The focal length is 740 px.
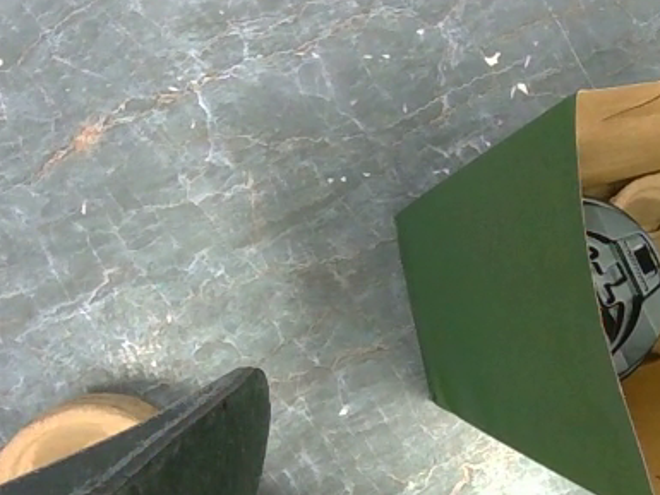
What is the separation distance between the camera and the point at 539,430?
0.24 m

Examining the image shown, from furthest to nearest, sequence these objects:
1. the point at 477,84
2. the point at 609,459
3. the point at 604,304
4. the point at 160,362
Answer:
the point at 477,84 → the point at 160,362 → the point at 604,304 → the point at 609,459

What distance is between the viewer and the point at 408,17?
0.45 m

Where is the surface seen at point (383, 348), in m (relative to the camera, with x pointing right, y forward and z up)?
(0.031, 0.430, -0.058)

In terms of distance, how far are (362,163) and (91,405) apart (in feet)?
0.63

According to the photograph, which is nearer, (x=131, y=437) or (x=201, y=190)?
(x=131, y=437)

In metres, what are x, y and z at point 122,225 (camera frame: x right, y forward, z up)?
(-0.107, 0.426, 0.011)

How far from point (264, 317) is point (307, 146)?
100mm

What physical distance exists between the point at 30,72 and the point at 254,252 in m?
0.15

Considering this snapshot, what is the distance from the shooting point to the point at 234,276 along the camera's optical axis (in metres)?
0.43

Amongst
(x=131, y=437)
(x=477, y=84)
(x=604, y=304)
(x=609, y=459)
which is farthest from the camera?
(x=477, y=84)

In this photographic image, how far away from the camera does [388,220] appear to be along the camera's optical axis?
43.7cm

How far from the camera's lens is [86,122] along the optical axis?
0.43 m

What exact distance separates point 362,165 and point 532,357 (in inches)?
8.94

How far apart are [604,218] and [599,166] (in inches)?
1.02

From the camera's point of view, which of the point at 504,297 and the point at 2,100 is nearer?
the point at 504,297

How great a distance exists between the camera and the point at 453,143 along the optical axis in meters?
0.44

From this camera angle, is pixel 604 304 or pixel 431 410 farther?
pixel 431 410

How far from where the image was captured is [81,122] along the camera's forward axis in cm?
42.9

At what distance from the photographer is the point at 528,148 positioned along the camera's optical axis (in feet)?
0.67

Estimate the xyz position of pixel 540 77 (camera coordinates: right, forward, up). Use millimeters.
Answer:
(131, 452, 106)

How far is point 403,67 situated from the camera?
0.45 metres

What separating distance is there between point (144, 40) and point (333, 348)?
0.644 feet
